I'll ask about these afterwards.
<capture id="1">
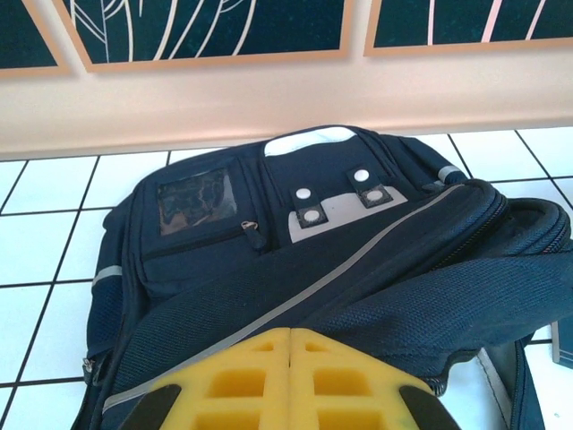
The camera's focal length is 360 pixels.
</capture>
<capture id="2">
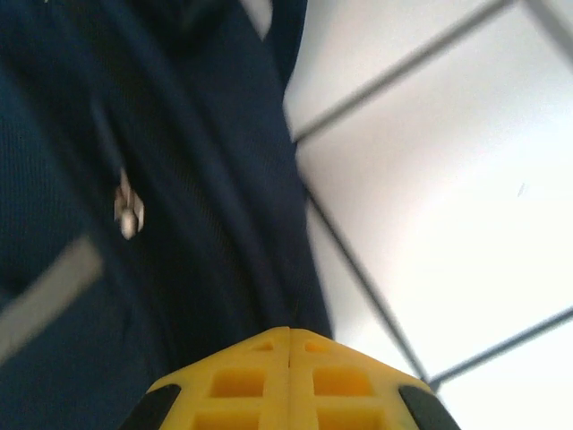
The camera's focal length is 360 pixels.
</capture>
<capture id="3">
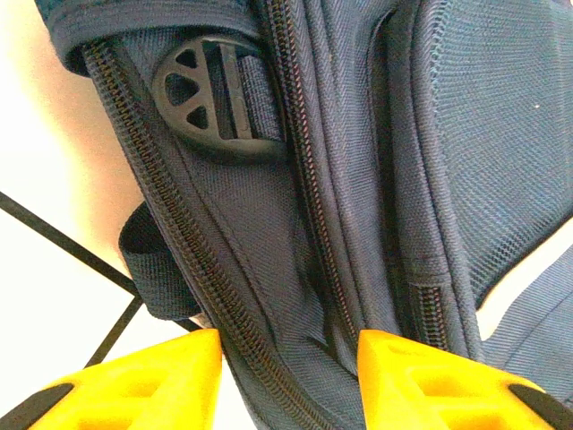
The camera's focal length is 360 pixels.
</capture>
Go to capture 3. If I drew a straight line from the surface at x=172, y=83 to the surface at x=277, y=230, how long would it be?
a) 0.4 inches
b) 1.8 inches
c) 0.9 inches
b)
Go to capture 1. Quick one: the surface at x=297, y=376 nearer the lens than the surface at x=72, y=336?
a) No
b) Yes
b)
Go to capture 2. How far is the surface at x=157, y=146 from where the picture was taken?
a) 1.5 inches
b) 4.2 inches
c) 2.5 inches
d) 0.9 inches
b)
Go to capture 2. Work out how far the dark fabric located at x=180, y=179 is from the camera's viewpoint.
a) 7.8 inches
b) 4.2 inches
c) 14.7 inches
b)
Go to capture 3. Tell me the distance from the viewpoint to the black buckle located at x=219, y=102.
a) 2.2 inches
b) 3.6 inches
b)
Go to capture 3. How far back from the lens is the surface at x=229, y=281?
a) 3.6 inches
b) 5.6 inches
a)
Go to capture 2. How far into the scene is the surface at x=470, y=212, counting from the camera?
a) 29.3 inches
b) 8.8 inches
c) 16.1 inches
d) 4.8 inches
d)
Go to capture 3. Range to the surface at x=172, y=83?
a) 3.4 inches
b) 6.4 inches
a)
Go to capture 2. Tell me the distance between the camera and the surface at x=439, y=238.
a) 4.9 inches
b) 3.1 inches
a)
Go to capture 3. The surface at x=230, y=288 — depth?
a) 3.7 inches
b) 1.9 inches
a)
